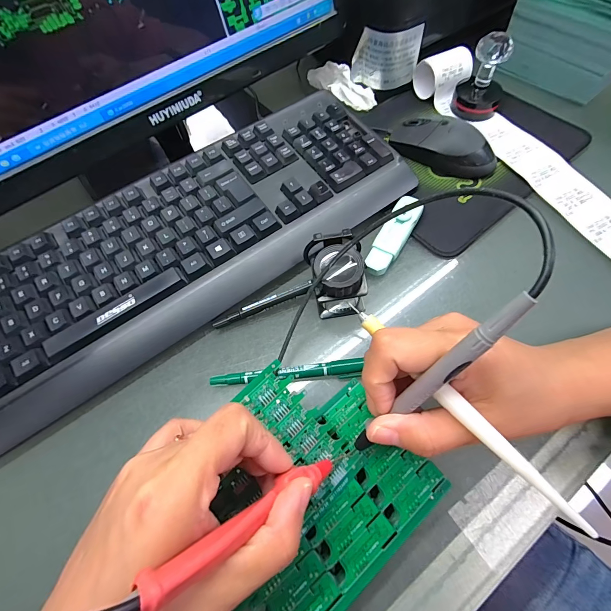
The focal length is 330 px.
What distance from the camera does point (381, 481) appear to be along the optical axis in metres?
0.209

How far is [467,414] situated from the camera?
16.1cm

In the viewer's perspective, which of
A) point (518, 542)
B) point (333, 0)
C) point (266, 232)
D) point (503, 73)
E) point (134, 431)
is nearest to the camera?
point (518, 542)

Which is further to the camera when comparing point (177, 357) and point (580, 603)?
point (580, 603)

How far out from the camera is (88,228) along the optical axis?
0.297 meters

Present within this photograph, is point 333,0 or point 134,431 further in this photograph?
point 333,0

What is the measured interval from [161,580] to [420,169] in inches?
14.96

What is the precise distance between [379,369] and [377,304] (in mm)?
130

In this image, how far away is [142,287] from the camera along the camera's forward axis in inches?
10.88

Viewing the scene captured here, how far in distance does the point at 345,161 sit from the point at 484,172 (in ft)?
0.472

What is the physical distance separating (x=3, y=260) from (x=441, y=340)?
0.350m

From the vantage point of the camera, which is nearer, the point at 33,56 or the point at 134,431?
the point at 134,431

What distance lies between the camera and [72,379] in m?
0.263

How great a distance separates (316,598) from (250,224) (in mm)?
263

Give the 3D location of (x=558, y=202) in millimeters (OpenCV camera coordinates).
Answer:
(251, -103, 313)

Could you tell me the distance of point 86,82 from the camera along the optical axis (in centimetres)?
48.4

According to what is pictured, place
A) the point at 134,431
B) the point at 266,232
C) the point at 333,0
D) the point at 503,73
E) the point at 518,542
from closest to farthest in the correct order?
1. the point at 518,542
2. the point at 134,431
3. the point at 266,232
4. the point at 333,0
5. the point at 503,73

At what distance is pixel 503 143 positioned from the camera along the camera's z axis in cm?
35.1

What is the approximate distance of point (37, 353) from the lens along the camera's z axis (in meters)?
0.260

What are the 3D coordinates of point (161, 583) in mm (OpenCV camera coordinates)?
(-47, 91, 114)

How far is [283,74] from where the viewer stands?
48.5cm

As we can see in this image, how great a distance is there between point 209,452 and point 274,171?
0.867ft

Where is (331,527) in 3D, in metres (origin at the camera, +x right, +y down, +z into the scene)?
(0.016, 0.132, 0.201)
